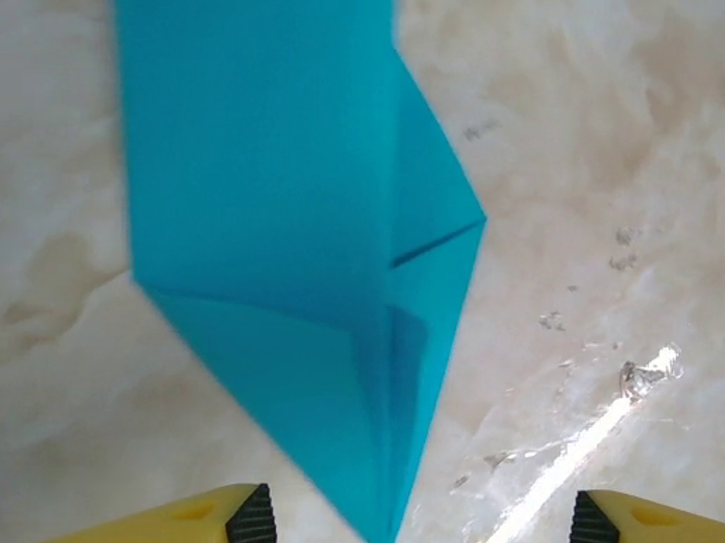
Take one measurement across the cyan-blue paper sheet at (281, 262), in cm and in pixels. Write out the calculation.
Physical size ≈ 12.3 cm
Edge pixels: (135, 271), (476, 250)
Size in the image = √((476 − 135)² + (271 − 250)²) = 342 px
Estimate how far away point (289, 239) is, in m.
0.177
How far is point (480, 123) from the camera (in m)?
0.214
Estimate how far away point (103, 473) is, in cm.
19.0
